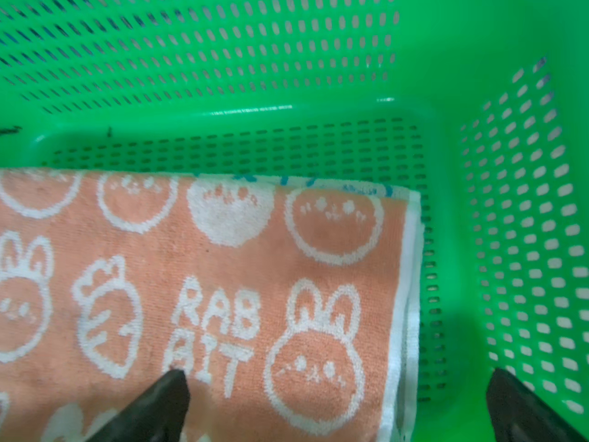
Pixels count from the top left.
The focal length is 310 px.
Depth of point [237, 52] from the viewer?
185 mm
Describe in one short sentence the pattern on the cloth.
It has pale cartoon rabbit faces, round faces, a carrot and lettering.
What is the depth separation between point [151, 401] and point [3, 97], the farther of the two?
141 mm
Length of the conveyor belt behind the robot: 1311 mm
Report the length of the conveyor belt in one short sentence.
The conveyor belt is 1311 mm long.
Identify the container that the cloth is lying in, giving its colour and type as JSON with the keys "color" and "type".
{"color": "green", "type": "basket"}
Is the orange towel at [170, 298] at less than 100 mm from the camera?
no
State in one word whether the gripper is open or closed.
Open
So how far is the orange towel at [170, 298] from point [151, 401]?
103 mm
